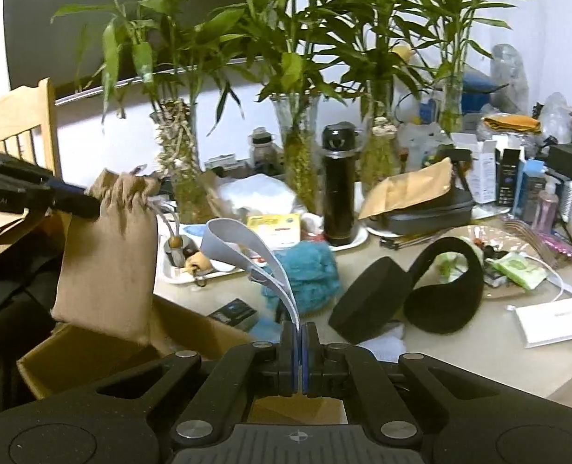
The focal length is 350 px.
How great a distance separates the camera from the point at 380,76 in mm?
746

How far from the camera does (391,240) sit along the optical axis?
0.702m

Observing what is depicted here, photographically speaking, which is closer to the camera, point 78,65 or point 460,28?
point 78,65

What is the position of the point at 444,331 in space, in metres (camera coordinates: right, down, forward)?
(0.235, 0.147, 0.465)

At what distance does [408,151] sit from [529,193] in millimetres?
366

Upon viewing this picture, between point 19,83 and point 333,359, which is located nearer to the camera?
point 333,359

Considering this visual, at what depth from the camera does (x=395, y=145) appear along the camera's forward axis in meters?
0.833

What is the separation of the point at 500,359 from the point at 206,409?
1.622 ft

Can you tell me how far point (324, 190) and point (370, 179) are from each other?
25.5 centimetres

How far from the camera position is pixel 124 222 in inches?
10.01

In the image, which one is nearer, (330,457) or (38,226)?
(330,457)

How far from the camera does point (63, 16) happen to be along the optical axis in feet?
2.738

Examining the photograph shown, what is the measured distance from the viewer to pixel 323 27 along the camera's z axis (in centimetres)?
64.8

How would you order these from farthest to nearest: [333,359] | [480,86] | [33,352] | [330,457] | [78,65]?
1. [480,86]
2. [78,65]
3. [33,352]
4. [333,359]
5. [330,457]

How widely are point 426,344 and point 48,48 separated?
1.366 metres

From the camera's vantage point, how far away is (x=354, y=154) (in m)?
0.627

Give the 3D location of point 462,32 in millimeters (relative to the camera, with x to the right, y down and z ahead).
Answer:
(462, -541, 733)

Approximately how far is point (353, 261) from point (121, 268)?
489 mm

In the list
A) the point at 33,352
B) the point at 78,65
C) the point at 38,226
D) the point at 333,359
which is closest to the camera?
the point at 333,359

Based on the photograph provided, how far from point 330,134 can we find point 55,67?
1007 millimetres

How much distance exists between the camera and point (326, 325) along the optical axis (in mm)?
515

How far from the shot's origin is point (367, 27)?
0.755 meters

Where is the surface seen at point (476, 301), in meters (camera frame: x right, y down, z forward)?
(0.298, 0.106, 0.480)
